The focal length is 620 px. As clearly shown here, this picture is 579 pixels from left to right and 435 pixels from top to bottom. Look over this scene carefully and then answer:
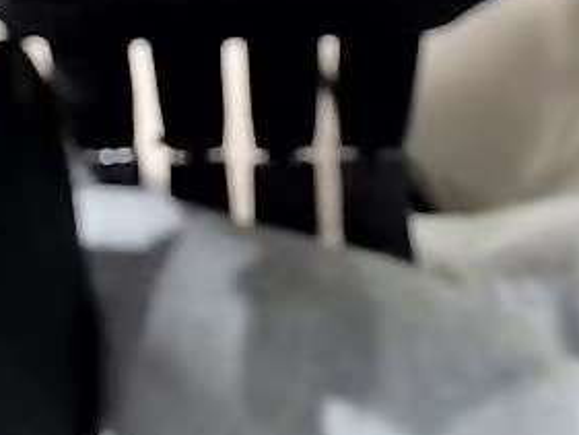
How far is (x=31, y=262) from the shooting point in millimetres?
81

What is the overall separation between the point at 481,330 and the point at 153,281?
56 mm

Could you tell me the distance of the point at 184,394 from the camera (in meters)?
0.098

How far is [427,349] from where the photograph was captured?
0.335 ft

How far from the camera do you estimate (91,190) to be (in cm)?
12.3

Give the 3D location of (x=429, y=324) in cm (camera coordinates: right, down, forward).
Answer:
(2.3, 1.7, 10.4)

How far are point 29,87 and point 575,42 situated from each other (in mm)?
281

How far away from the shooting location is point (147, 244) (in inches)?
4.44

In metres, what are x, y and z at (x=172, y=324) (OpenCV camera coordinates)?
(-0.019, 0.017, 0.101)

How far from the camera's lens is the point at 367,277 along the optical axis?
10.6cm

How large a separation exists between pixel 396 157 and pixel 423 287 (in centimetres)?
2.6

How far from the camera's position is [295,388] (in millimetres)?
97

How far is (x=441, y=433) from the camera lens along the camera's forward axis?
0.101 metres

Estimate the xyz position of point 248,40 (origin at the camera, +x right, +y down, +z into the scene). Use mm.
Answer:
(-6, -25, 86)

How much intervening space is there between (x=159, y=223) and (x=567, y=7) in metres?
0.236

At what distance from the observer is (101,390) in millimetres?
101
